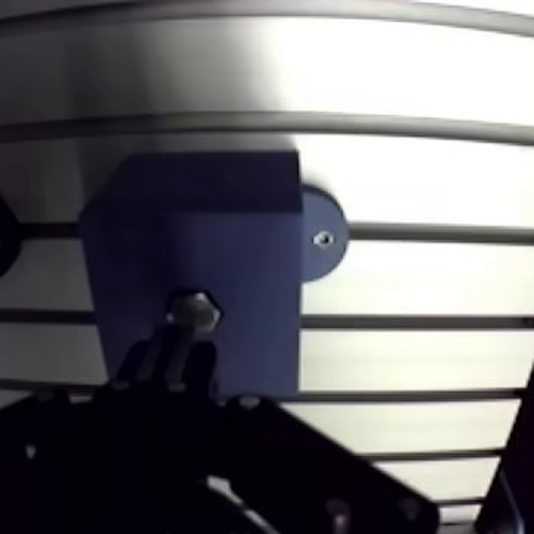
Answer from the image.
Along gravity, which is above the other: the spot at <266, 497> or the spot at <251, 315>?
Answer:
The spot at <266, 497>
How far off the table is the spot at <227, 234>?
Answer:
Approx. 70 millimeters
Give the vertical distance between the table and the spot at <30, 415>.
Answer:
Approx. 144 millimeters
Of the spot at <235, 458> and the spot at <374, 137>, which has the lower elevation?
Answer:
The spot at <374, 137>
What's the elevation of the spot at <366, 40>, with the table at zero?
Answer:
Approx. 0 millimeters
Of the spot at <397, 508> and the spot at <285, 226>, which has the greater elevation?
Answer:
The spot at <397, 508>
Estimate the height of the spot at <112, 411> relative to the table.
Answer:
Approx. 143 millimeters
